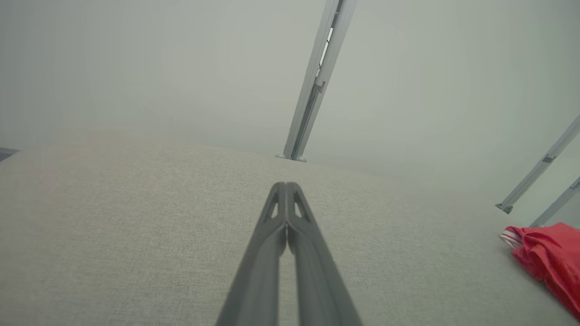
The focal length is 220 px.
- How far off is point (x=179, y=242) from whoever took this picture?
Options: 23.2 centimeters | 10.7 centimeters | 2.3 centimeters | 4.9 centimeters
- 23.2 centimeters
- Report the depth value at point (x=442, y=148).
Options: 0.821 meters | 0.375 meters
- 0.821 meters
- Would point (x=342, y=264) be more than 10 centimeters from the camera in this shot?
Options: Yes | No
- Yes
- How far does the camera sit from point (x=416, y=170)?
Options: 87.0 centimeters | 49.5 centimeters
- 87.0 centimeters
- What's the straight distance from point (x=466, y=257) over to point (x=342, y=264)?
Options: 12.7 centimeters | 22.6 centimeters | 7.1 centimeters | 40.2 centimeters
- 22.6 centimeters
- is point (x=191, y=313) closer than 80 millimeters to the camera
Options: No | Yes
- No
